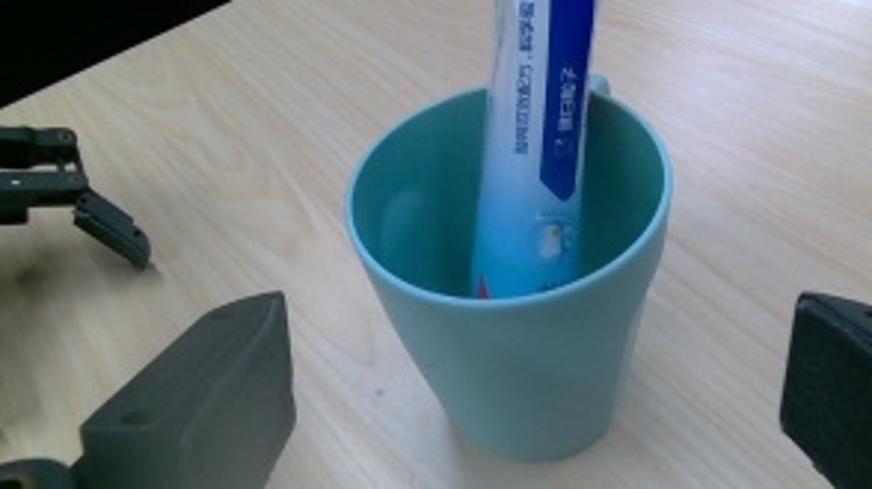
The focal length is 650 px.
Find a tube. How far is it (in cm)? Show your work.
Location: (538, 96)
Edge pixels: (488, 111), (586, 117)
Size in pixels = √((586 - 488)² + (117 - 111)²) = 98 px
Actual size ≈ 2.5 cm
Depth = focal length · actual size / size in pixels = 650 · 2.5 / 98 = 16.6 cm
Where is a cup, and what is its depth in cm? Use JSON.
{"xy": [529, 380], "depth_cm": 17.0}
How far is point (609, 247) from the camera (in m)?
0.209
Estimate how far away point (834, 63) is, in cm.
34.1
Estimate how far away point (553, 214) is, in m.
0.167
